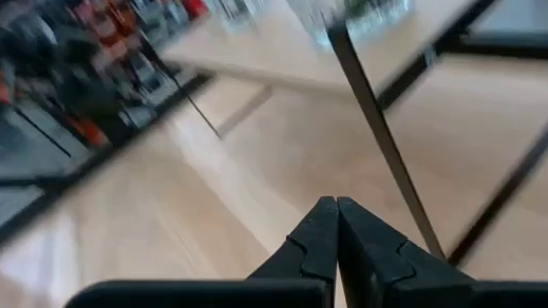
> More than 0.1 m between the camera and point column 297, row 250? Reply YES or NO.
NO
